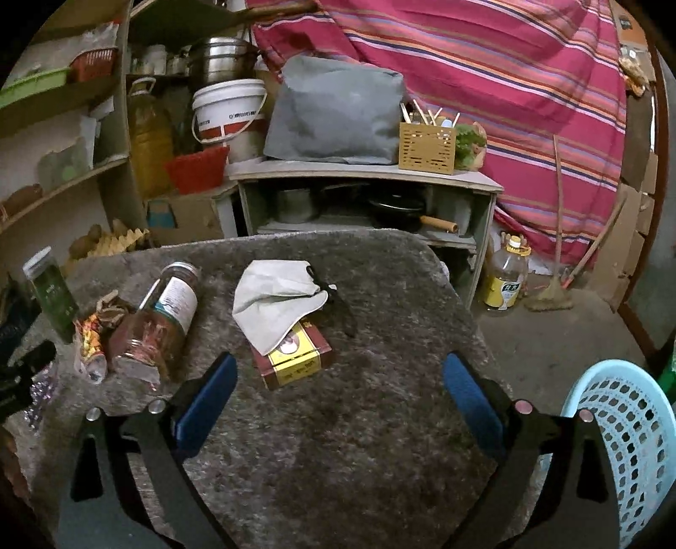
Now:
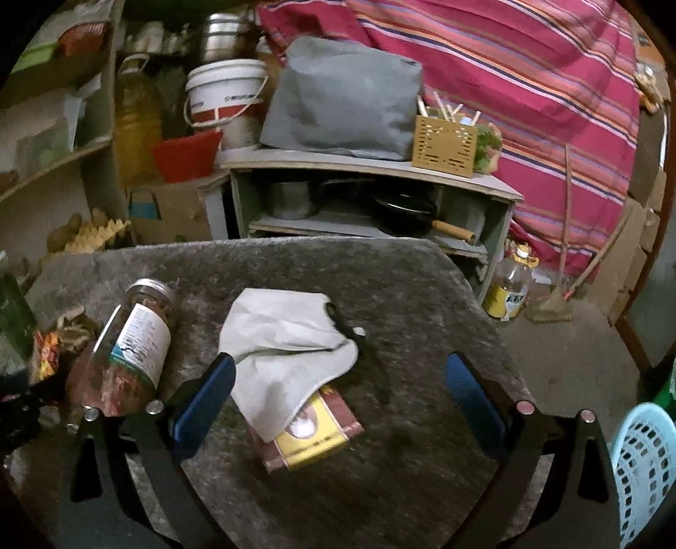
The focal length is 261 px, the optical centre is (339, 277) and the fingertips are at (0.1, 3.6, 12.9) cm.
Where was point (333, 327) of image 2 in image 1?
[312, 282]
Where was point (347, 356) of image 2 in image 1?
[320, 299]
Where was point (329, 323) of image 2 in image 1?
[309, 279]
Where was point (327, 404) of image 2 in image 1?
[306, 333]
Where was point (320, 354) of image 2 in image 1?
[302, 298]
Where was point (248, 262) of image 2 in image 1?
[256, 252]
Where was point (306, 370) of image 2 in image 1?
[292, 309]
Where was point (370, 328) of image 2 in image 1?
[346, 292]
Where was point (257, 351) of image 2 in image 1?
[260, 299]
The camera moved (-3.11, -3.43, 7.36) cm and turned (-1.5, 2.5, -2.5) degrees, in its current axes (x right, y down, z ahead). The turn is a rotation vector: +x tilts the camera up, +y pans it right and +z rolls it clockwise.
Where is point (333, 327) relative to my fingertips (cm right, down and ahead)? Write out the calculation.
In image 1: (312, 282)
Lens distortion: small
With the camera's turn undone = (312, 282) rotated by (1.5, -2.5, 2.5) degrees = (300, 274)
Disparity in y = 274 - 327 = -53 px
Pixels from centre = 274 - 277 = -3 px
Depth = (focal length * move down - pixels from centre * move ahead) / disparity = (261 * (-3.43) - (-3) * 7.36) / (-53) = (-895.23 - (-22.08)) / (-53) = -873.15 / (-53) = 16.5 cm
Right of the camera = (x - centre x) * depth / focal length = (333 - 339) * 16.5 / 261 = -0.4 cm
Down from the camera = (y - centre y) * depth / focal length = (327 - 277) * 16.5 / 261 = 3.2 cm
From the fingertips = (right, down, depth) - fingertips = (-0.4, 3.2, 16.5) - (0.1, 3.6, 12.9) = (-0.5, -0.4, 3.6) cm
If I closed now, would that point be between the fingertips? no
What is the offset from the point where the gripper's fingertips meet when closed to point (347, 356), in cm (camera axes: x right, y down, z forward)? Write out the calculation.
In image 1: (320, 299)
Lens distortion: small
With the camera's turn undone = (320, 299) rotated by (1.5, -2.5, 2.5) degrees = (308, 291)
Disparity in y = 291 - 356 = -65 px
Pixels from centre = 291 - 277 = 14 px
Depth = (focal length * move down - pixels from centre * move ahead) / disparity = (261 * (-3.43) - 14 * 7.36) / (-65) = (-895.23 - 103.04) / (-65) = -998.27 / (-65) = 15.4 cm
Right of the camera = (x - centre x) * depth / focal length = (347 - 339) * 15.4 / 261 = 0.5 cm
Down from the camera = (y - centre y) * depth / focal length = (356 - 277) * 15.4 / 261 = 4.7 cm
From the fingertips = (right, down, depth) - fingertips = (0.5, 4.7, 15.4) - (0.1, 3.6, 12.9) = (0.4, 1.1, 2.5) cm
If I closed now, would that point be between the fingertips? no
